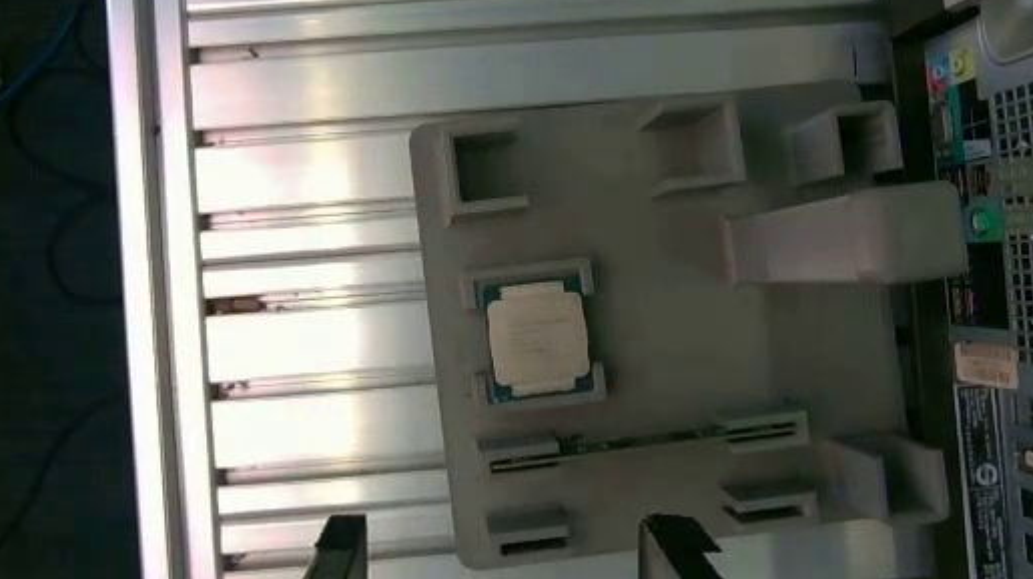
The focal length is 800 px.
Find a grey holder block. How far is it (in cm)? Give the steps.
Position in the image: (849, 139)
Endpoints: (789, 148), (898, 134)
Apparent size = sqrt((898 - 789)**2 + (148 - 134)**2) = 110 px
Actual size ~ 4.6 cm
Depth = focal length * actual size / apparent size = 800 * 4.6 / 110 = 33.5 cm
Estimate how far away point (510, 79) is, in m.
0.379
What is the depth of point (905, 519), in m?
0.331
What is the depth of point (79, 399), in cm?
116.9
